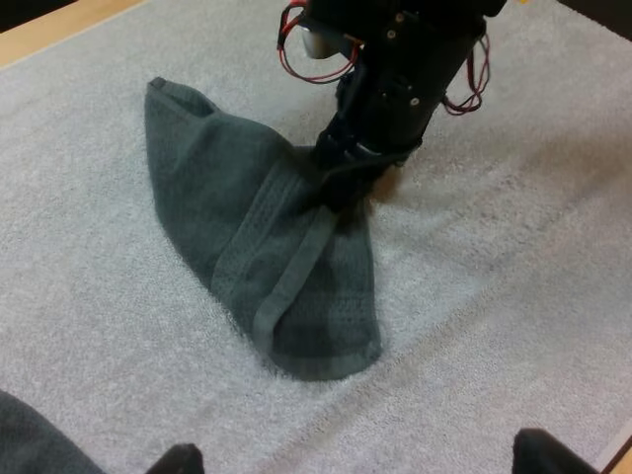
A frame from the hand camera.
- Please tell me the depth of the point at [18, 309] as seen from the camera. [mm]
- About 430 mm.
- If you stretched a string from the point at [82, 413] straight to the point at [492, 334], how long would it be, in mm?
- About 281 mm.
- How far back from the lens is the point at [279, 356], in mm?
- About 416 mm.
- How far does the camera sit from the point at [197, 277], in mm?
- About 444 mm.
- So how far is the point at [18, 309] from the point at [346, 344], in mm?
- About 233 mm.
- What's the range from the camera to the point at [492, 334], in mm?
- About 426 mm.
